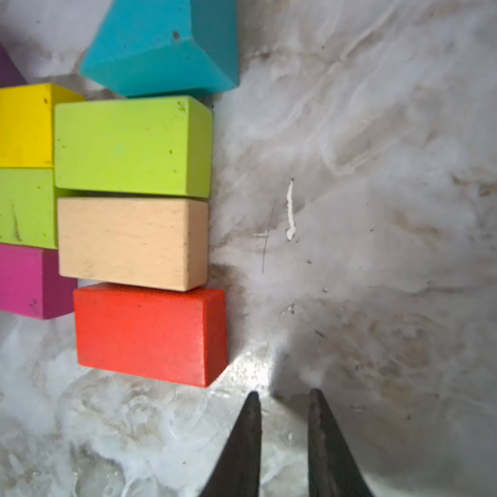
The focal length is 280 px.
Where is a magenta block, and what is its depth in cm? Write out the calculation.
Pixel: (9, 278)
Endpoints: (8, 312), (16, 245)
Size in pixels = sqrt((16 - 8)^2 + (312 - 245)^2) = 67 px
Real size ≈ 2.8 cm
Distance from the camera = focal length * real size / size in pixels = 280 * 2.8 / 67 = 11.7 cm
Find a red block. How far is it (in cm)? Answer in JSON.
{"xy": [147, 332], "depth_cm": 10.0}
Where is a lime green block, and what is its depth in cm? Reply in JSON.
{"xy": [131, 145], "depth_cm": 9.6}
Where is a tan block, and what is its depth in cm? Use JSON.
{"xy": [125, 240], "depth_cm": 10.1}
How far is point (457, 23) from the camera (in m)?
0.080
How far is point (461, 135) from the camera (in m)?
0.081
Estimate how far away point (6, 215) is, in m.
0.117
